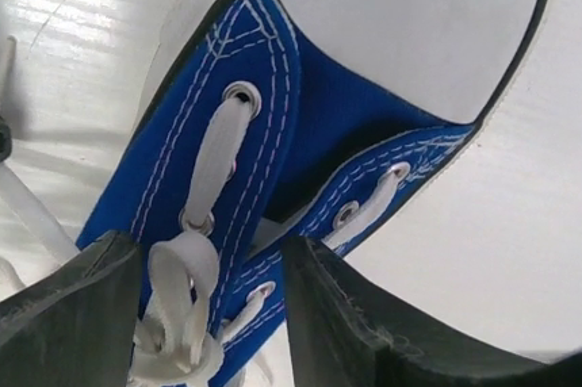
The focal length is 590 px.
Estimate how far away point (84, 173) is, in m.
0.20
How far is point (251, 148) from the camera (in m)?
0.14
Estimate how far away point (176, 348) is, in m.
0.15
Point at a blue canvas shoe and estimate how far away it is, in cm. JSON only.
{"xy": [352, 29], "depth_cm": 13.0}
